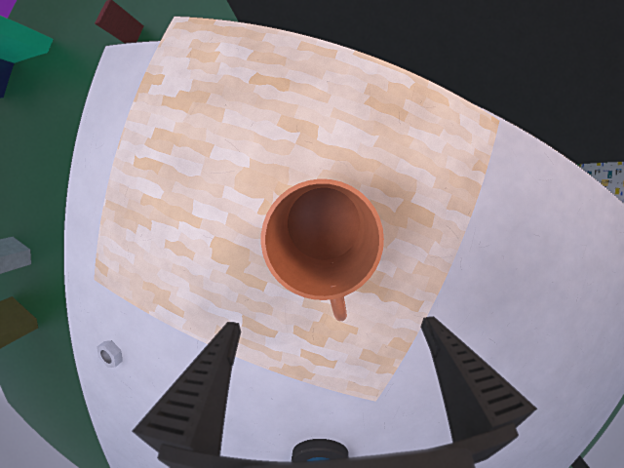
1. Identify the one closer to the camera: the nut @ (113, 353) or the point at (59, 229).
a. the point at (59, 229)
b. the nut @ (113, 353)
b. the nut @ (113, 353)
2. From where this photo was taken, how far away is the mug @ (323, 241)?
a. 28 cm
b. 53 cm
a. 28 cm
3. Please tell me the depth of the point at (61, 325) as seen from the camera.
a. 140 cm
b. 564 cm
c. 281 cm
a. 140 cm
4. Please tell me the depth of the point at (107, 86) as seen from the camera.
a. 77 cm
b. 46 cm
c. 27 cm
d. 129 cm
c. 27 cm
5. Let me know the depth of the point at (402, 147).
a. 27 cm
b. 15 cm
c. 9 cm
a. 27 cm
